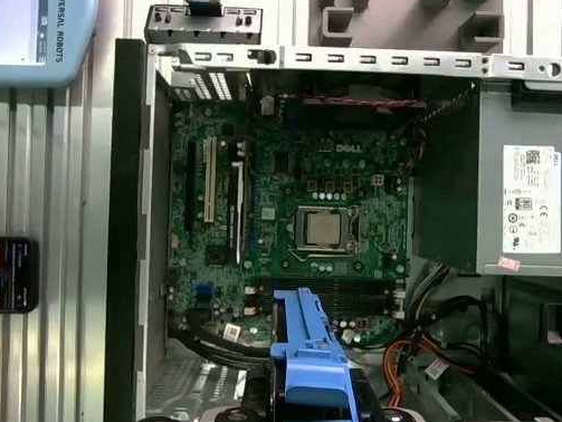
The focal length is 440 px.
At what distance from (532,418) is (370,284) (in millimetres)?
176

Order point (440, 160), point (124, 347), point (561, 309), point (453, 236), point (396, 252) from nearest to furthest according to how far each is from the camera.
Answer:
point (124, 347)
point (561, 309)
point (453, 236)
point (440, 160)
point (396, 252)

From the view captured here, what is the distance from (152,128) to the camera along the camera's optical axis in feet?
1.00

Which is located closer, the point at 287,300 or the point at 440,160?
the point at 287,300

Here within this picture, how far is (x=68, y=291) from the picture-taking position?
0.47 metres

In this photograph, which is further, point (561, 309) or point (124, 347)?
point (561, 309)

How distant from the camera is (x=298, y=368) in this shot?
0.13 meters

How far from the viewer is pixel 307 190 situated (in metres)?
0.45

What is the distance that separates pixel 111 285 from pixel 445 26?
421 mm

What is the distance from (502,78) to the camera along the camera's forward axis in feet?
1.00

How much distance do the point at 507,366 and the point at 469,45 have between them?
0.33 m

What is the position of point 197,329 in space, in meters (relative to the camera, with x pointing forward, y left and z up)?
(0.394, 0.075, -0.106)

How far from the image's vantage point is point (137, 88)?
11.80 inches

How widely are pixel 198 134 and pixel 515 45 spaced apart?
35.8 centimetres

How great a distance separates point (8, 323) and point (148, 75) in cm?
33.4

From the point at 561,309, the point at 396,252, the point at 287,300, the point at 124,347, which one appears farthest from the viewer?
the point at 396,252

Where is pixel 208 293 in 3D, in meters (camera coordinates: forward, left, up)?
(0.444, 0.073, -0.083)

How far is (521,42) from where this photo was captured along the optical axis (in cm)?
47.9

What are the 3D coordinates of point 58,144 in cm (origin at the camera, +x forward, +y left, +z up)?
(46.9, 23.8, 7.1)

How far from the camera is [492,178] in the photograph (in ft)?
1.04

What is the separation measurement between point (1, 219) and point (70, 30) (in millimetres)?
211

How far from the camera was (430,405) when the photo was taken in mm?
372
